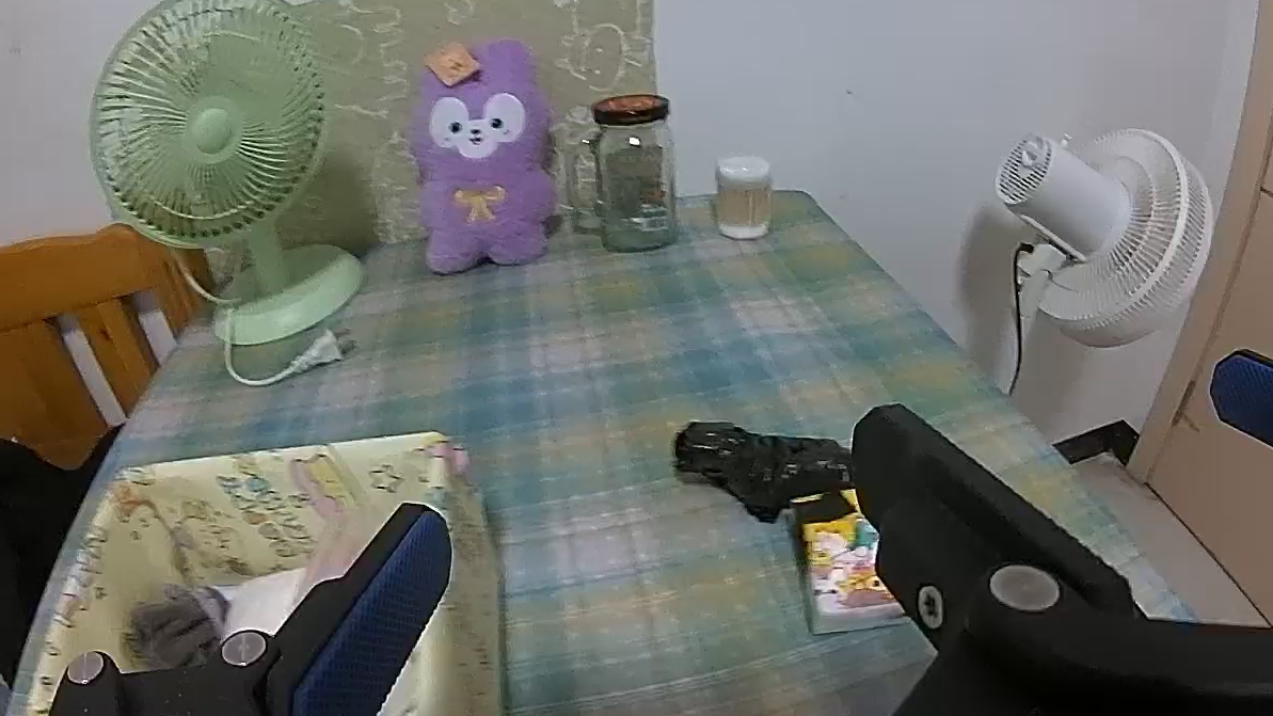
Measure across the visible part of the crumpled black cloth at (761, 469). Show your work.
Physical span ≈ 4.6 cm
Edges: (754, 517), (767, 434)
Span in pixels = √((767 − 754)² + (517 − 434)²) = 84 px
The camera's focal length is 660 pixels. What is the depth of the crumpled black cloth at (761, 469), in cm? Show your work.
Distance from the camera = focal length × physical span ÷ span in pixels = 660 × 4.6 ÷ 84 = 36.1 cm
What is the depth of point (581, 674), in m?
0.27
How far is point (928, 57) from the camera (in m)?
0.73
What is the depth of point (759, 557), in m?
0.33
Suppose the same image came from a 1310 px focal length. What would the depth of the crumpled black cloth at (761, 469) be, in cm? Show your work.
Distance from the camera = focal length × physical span ÷ span in pixels = 1310 × 4.6 ÷ 84 = 71.7 cm
